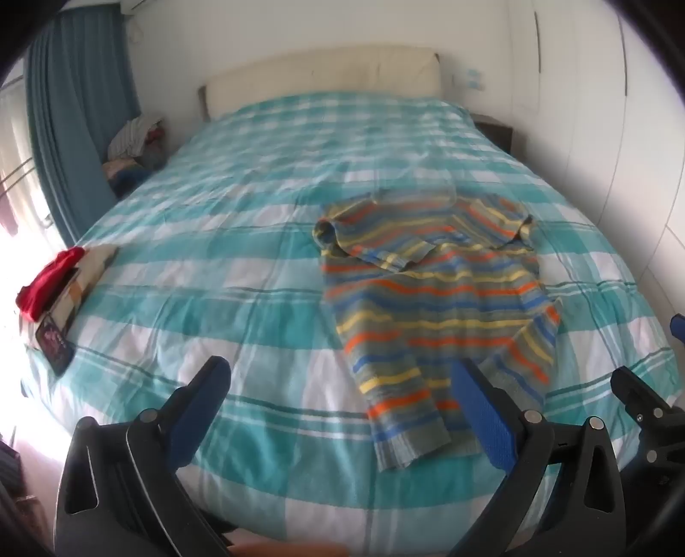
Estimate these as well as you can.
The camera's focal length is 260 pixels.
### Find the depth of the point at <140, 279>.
about 45.1 centimetres

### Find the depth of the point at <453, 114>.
about 116.9 centimetres

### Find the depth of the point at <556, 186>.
about 115.8 centimetres

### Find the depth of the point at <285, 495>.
about 18.3 centimetres

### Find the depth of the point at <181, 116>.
about 161.8 centimetres

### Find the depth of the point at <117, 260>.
about 53.3 centimetres

